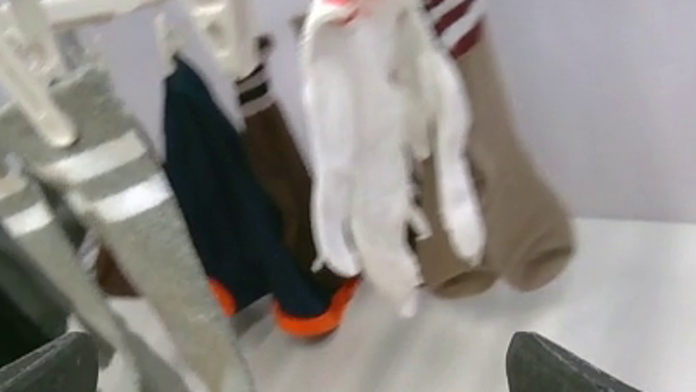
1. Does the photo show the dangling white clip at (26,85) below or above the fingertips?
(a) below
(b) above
b
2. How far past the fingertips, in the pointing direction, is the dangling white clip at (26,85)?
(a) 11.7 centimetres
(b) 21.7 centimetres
a
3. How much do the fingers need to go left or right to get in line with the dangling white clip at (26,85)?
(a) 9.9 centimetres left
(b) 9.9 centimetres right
a
